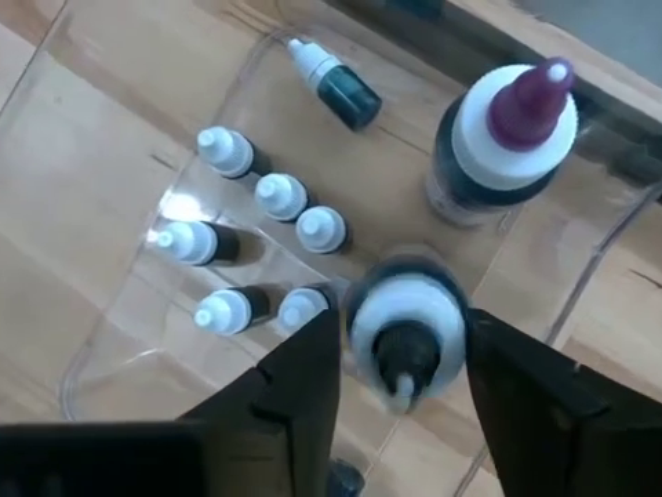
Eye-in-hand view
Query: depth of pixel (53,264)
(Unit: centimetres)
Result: 23.1 centimetres from the camera.
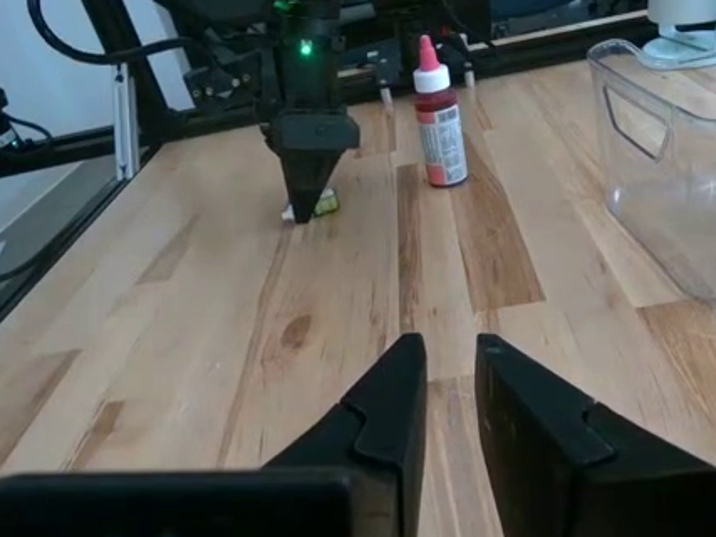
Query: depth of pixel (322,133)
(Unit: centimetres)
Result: 36.8 centimetres from the camera.
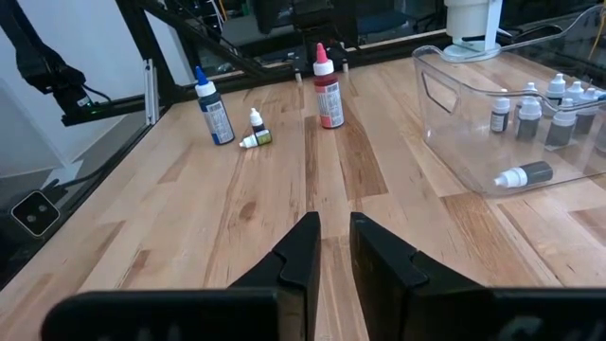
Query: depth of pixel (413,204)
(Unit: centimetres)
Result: 29.9 centimetres from the camera.
